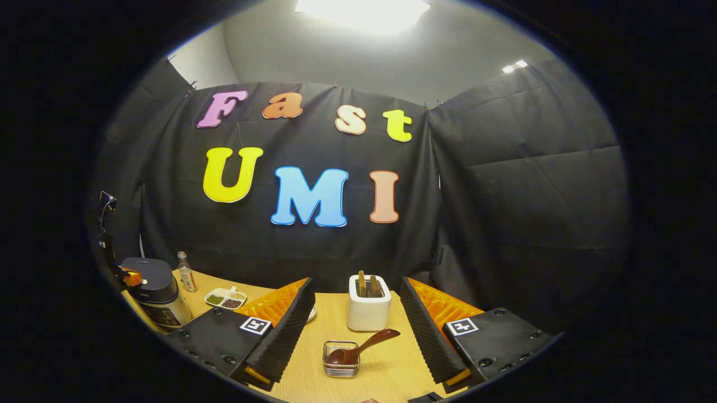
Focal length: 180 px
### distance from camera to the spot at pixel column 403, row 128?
Close to 42.6 in.

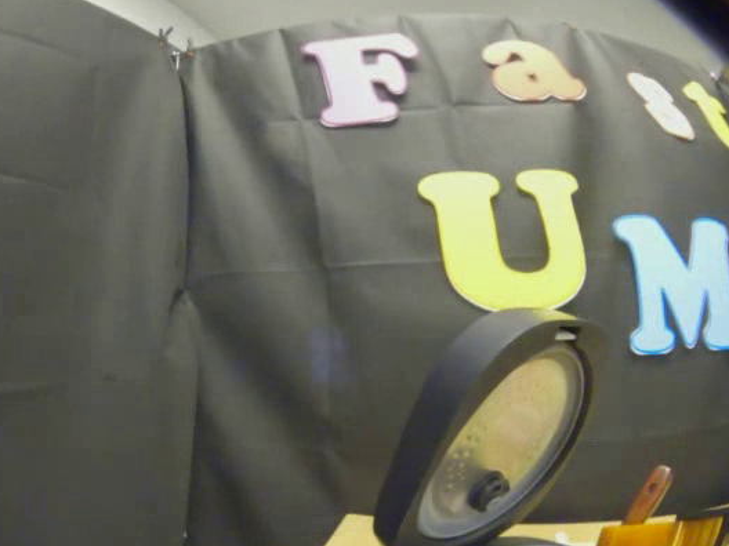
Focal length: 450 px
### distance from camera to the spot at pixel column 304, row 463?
Close to 32.6 in.

